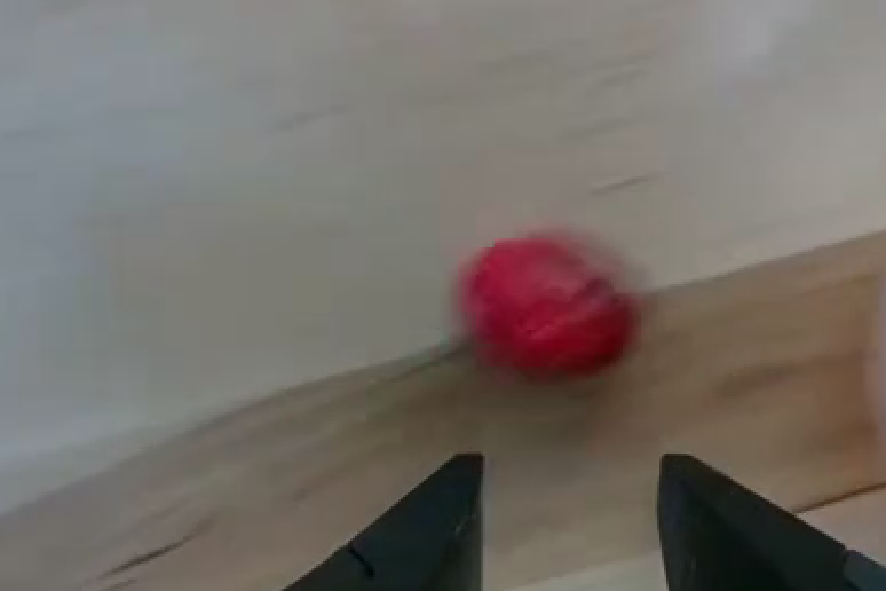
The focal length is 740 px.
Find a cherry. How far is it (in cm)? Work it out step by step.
Pixel: (550, 308)
Opposite edges: (459, 305), (637, 305)
Apparent span = 637 - 459 = 178 px
Real span ≈ 2.5 cm
Distance = focal length · real span / apparent span = 740 · 2.5 / 178 = 10.4 cm
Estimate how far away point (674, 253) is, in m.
0.103
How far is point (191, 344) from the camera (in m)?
0.103
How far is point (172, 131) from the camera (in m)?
0.093
